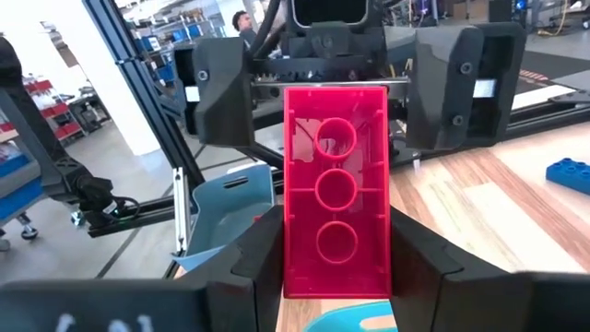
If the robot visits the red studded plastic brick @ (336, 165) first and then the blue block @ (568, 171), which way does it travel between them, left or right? right
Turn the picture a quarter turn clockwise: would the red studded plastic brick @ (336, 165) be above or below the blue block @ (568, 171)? above
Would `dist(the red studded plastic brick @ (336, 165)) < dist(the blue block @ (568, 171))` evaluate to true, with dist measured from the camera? yes
